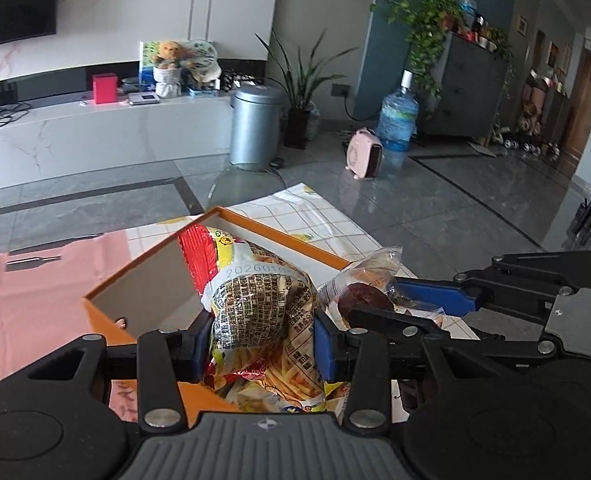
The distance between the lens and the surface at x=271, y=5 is 165 centimetres.
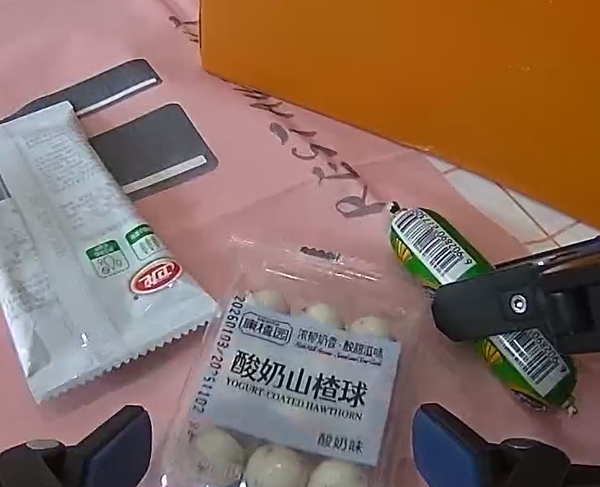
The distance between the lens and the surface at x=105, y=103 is 26 centimetres.
